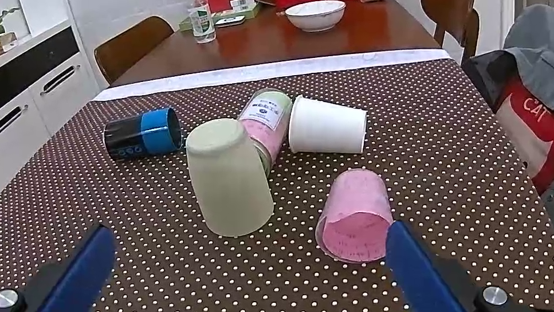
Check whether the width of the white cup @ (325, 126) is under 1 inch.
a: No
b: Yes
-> a
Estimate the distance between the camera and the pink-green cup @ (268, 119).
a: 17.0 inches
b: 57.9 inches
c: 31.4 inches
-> a
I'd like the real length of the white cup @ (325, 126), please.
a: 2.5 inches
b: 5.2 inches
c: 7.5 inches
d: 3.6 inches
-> d
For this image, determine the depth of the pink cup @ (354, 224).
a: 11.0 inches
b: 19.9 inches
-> a
